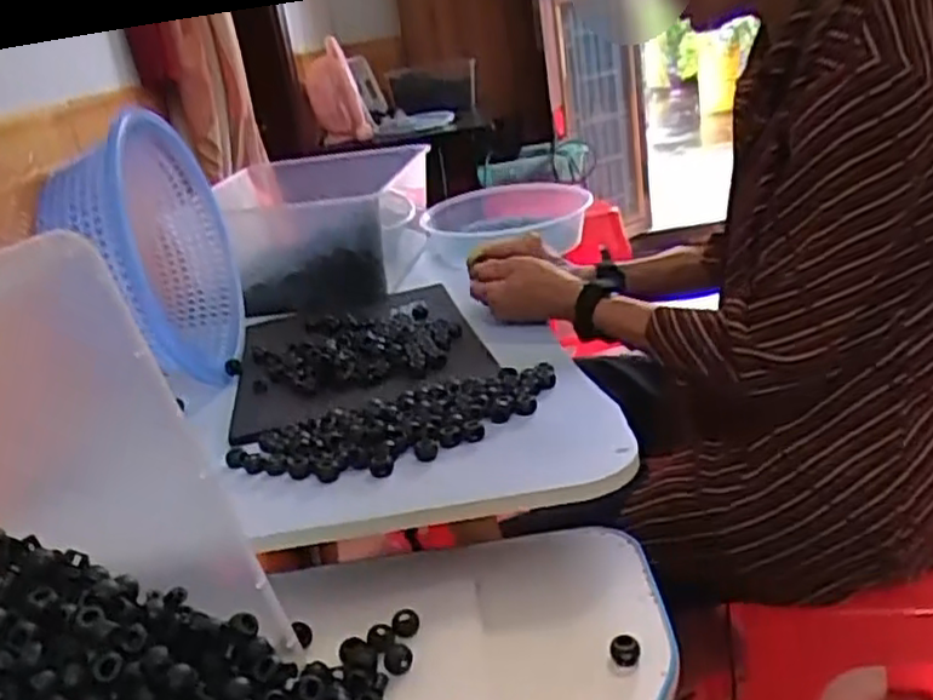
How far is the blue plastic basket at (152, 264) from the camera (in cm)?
85.4
